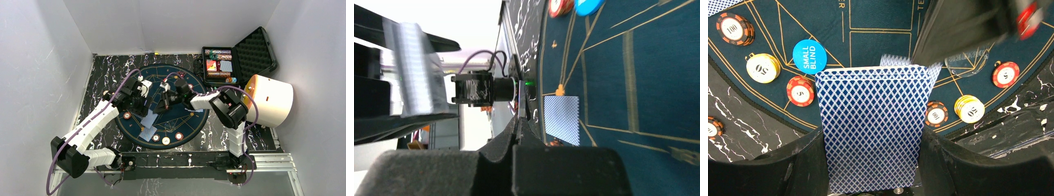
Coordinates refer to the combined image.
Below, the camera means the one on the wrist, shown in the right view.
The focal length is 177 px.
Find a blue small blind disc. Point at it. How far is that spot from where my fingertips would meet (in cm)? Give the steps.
Where the fingertips would meet: pixel (874, 120), depth ≈ 14.9 cm
Blue small blind disc: pixel (810, 56), depth ≈ 25.5 cm
Forward = object depth − fingertip depth = 25.5 − 14.9 = 10.6 cm
Right of the fingertips ≈ -9.6 cm
Down from the fingertips ≈ -8.0 cm
Straight-line distance = √(forward² + right² + down²) = √(10.6² + (-9.6)² + (-8.0)²) = 16.4 cm
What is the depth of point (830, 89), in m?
0.096
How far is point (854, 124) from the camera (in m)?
0.105
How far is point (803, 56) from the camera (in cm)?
25.5
